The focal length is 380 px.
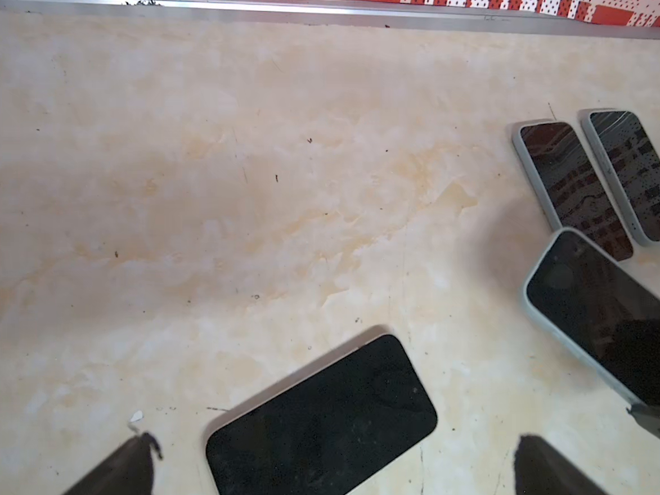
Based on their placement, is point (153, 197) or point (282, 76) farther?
point (282, 76)

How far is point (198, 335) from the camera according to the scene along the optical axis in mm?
261

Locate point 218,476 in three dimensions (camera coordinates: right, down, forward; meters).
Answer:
(-0.067, 0.128, 0.230)

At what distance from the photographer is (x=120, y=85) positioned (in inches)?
12.36

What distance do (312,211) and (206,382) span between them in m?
0.14

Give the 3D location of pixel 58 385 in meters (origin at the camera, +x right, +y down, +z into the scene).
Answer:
(-0.165, 0.079, 0.235)

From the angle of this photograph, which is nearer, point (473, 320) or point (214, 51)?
point (473, 320)

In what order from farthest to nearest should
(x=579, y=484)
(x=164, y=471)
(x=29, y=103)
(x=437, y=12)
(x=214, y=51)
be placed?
(x=437, y=12) → (x=214, y=51) → (x=29, y=103) → (x=164, y=471) → (x=579, y=484)

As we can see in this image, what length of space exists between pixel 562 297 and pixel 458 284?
0.08 m

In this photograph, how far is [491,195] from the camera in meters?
0.36

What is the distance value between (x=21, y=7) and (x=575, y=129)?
55.4cm

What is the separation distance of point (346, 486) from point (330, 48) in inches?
13.92

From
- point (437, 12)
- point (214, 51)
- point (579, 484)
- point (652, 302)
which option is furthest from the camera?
point (437, 12)

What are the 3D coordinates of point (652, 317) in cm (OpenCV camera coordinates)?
(22.5, 4.6, 26.2)

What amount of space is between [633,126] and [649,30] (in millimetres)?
256

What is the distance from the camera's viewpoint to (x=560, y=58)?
0.45m

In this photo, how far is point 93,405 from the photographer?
235mm

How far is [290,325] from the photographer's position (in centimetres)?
27.7

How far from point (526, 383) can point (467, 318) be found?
0.07m

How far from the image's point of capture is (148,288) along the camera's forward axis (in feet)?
0.87

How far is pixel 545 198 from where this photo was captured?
35.8 cm

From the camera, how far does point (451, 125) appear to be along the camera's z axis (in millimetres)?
375

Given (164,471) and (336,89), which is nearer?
(164,471)
